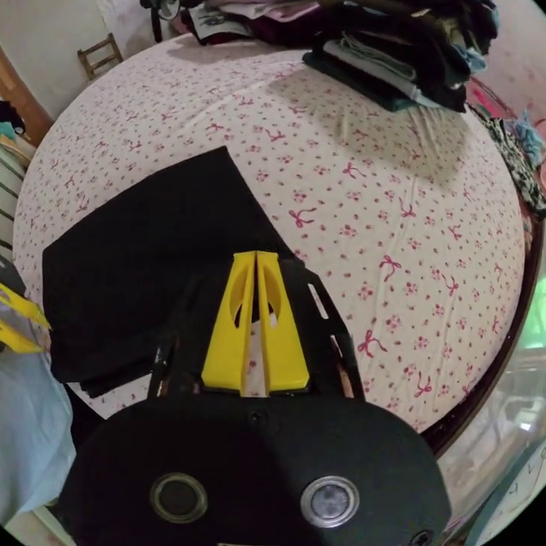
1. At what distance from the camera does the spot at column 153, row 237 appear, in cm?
21 centimetres
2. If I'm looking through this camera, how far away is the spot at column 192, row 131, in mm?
259 millimetres
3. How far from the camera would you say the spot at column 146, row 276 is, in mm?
197 millimetres
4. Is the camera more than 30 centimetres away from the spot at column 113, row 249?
no
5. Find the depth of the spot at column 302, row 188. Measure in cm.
24 centimetres
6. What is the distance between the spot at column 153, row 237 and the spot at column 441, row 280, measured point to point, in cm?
34 centimetres
